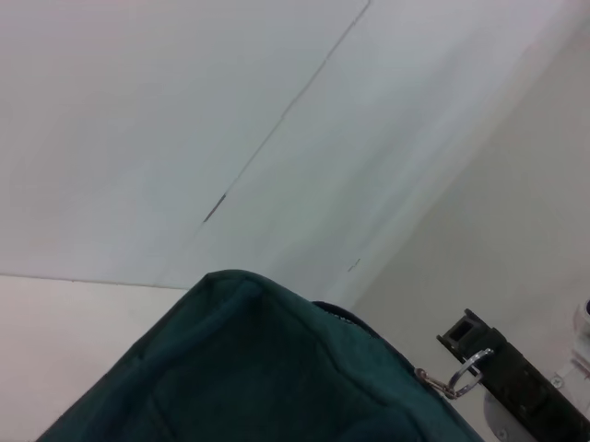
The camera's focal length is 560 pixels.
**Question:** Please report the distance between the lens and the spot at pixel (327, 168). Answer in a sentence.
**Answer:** Seen from the camera, the spot at pixel (327, 168) lies at a depth of 0.844 meters.

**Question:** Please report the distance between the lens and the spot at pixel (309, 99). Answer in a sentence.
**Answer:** Seen from the camera, the spot at pixel (309, 99) lies at a depth of 0.666 meters.

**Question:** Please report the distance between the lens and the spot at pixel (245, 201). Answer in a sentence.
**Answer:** Seen from the camera, the spot at pixel (245, 201) lies at a depth of 0.711 meters.

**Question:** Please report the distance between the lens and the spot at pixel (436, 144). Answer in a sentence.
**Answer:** Seen from the camera, the spot at pixel (436, 144) lies at a depth of 1.200 meters.

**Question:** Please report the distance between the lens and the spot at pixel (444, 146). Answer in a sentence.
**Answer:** Seen from the camera, the spot at pixel (444, 146) lies at a depth of 1.255 meters.

